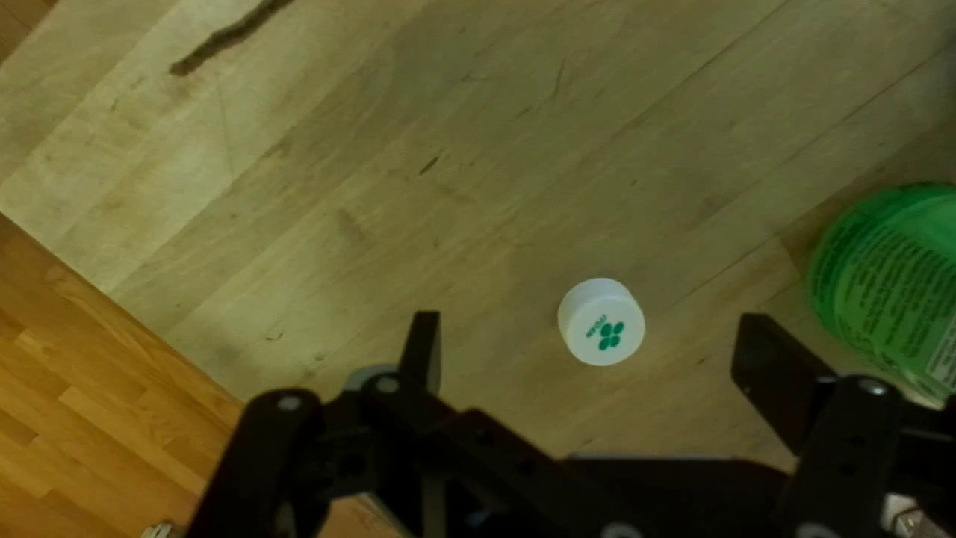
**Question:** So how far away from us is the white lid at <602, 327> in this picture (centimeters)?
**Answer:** 19.8 cm

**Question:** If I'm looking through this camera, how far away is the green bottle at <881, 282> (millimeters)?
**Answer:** 173 mm

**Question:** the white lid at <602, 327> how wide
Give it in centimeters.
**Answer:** 2.9 cm

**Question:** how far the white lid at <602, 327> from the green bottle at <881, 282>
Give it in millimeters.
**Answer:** 88 mm

